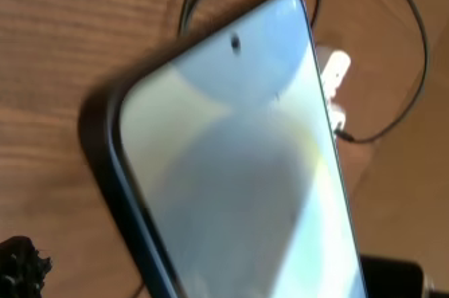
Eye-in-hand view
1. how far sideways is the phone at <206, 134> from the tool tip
8mm to the left
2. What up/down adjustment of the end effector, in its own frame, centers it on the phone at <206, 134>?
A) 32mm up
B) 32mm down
A)
